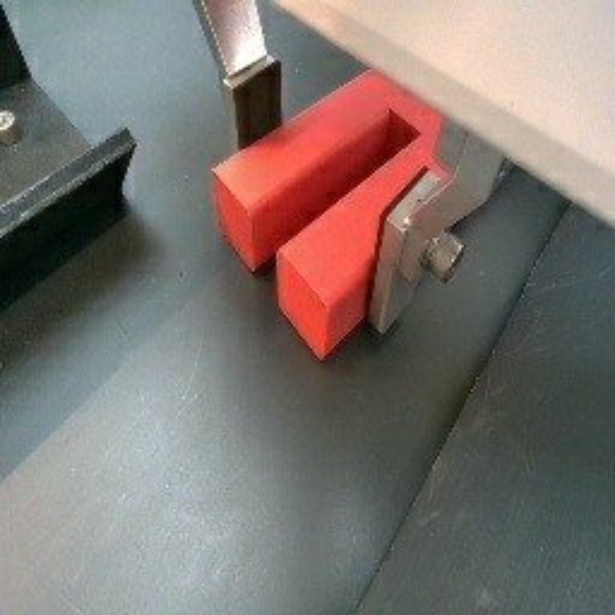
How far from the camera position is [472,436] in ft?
0.360

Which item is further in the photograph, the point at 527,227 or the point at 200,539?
the point at 527,227

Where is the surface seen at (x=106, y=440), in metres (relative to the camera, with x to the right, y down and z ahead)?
(-0.061, 0.031, 0.117)

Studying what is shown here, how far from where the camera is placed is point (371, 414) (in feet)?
0.415

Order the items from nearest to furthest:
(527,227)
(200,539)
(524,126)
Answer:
1. (524,126)
2. (200,539)
3. (527,227)

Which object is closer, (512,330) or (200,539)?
(200,539)

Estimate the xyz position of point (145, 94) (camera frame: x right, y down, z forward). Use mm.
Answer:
(-80, -82, 192)

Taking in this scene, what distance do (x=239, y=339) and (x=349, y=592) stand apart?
7.0 cm

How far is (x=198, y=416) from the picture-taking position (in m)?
0.122

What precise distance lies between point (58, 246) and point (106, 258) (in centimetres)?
2.0

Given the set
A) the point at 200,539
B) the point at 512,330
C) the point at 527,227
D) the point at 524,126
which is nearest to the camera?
the point at 524,126

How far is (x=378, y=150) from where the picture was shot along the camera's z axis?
17.2 centimetres

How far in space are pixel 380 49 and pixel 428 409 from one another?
0.293ft

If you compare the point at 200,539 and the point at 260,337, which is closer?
the point at 200,539

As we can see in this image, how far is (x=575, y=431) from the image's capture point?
0.095m

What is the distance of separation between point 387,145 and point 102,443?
0.147 meters

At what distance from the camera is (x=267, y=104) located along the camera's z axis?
151mm

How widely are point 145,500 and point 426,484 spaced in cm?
8.2

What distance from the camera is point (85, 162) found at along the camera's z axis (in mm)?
117

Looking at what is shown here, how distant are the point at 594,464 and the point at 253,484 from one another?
0.089 m

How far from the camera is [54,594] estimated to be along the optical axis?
0.325 ft

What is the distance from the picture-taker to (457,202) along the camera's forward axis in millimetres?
98

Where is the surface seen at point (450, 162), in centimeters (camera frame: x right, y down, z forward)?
(3.8, -2.8, 9.6)
